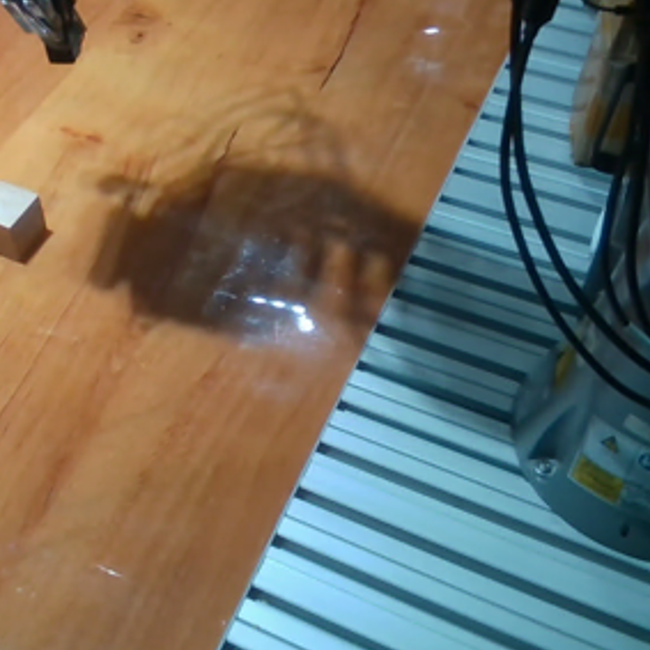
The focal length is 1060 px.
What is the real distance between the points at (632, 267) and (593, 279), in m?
0.034
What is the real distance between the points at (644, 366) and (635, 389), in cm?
2.0
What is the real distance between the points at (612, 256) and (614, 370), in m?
0.077
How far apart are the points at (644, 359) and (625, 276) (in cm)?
5.6
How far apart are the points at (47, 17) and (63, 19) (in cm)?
3.3
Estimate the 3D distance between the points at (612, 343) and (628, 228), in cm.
7.9
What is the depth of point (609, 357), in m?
0.695
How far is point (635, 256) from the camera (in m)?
0.692
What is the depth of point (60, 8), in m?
0.805
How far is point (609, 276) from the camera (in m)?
0.704
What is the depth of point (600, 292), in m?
0.708
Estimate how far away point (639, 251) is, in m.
0.690
